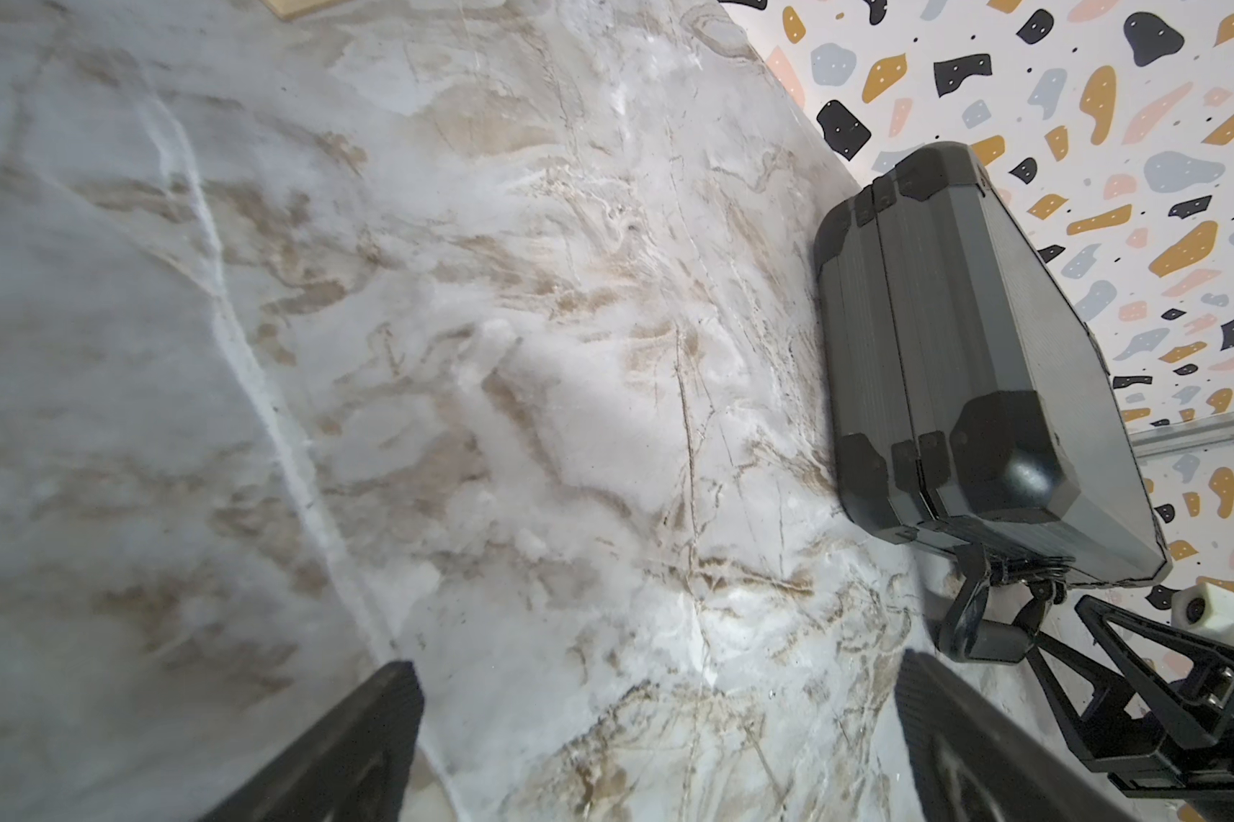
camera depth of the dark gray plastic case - 222 mm
